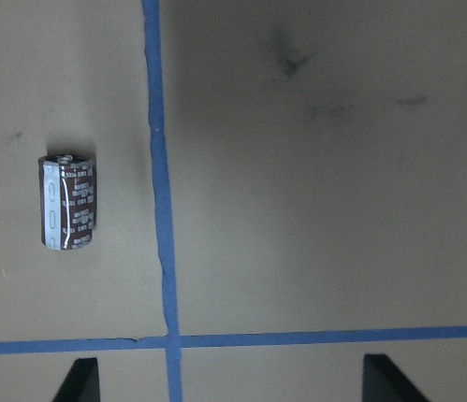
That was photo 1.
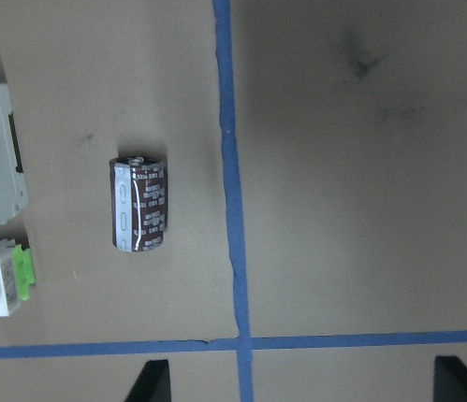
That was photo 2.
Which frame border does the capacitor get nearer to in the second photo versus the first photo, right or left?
right
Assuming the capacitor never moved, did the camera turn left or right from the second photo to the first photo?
right
